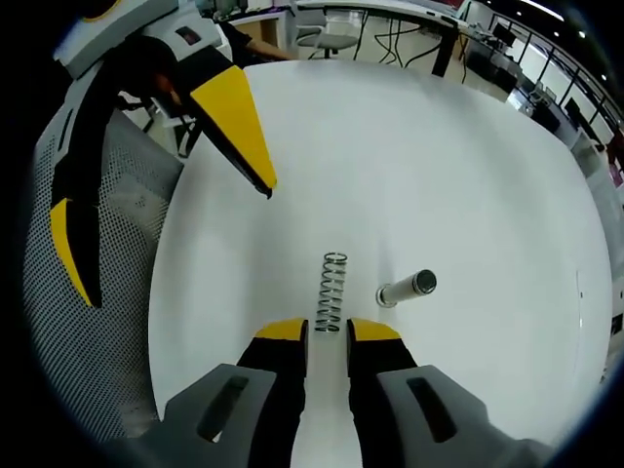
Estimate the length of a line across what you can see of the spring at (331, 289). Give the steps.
Real size ≈ 5.4 cm
Opposite edges: (326, 332), (336, 252)
Apparent size = √((336 − 326)² + (332 − 252)²) = 81 px
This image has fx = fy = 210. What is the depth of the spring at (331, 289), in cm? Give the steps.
Distance = focal length × real size / apparent size = 210 × 5.4 / 81 = 14.0 cm
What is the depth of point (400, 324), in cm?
12.2
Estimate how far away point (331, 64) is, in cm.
28.4
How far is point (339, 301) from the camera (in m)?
0.13
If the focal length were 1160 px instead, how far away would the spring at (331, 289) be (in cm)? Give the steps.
Distance = focal length × real size / apparent size = 1160 × 5.4 / 81 = 77.3 cm
